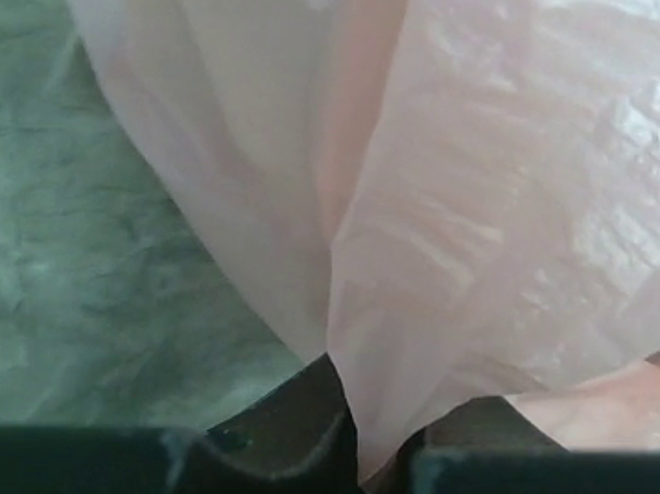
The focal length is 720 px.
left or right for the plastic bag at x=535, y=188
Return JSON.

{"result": "right"}

